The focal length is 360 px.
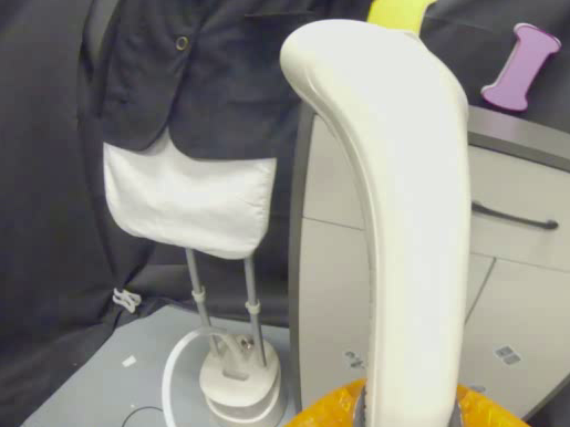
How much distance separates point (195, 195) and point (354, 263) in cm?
26.5

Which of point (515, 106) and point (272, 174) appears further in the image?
point (515, 106)

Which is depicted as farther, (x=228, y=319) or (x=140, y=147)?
(x=228, y=319)

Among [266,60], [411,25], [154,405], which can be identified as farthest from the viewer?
[154,405]

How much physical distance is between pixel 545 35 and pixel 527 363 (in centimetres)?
90.6

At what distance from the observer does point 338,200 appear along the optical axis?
41.4 centimetres

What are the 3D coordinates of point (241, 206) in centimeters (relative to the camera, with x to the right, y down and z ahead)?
(-6.3, -1.3, 52.0)

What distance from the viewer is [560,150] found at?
0.340 meters

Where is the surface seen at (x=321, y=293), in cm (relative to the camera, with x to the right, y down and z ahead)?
(4.8, 12.8, 49.5)

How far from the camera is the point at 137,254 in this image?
4.734 ft

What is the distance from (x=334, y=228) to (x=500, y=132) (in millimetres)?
246

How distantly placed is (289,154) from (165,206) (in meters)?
0.228

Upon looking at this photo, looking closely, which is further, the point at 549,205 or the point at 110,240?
the point at 110,240

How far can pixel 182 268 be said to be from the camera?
1.472 meters

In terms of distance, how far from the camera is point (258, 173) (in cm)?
49.6

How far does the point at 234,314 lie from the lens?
1205 mm

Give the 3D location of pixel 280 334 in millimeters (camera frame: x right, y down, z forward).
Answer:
(-32, 427, 1085)

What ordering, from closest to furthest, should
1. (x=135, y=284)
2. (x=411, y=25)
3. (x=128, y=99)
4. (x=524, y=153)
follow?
(x=524, y=153), (x=128, y=99), (x=411, y=25), (x=135, y=284)

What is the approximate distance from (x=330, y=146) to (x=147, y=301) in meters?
1.391

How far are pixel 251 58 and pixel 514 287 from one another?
1.637ft

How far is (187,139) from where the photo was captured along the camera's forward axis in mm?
508

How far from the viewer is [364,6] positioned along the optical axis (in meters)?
0.442

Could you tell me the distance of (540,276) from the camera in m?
0.377
